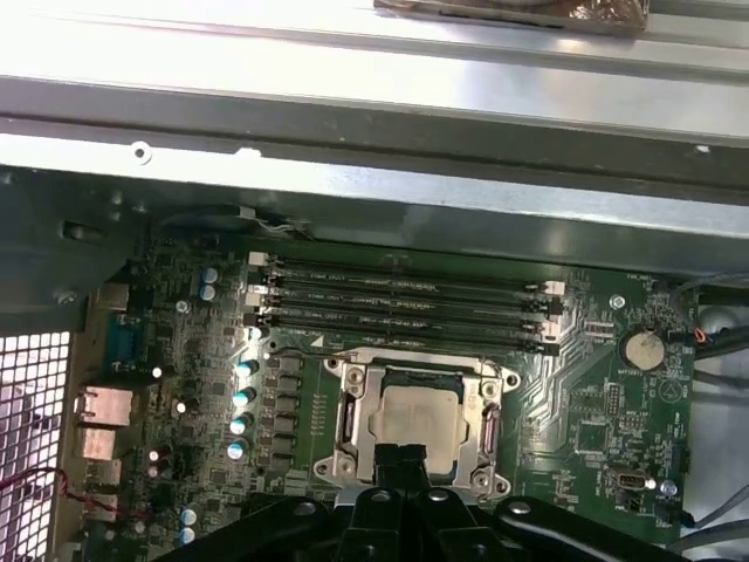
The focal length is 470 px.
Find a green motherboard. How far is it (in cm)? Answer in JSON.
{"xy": [251, 344], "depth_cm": 24.3}
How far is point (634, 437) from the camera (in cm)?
24.1
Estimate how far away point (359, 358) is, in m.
0.242
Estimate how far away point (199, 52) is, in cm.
27.3
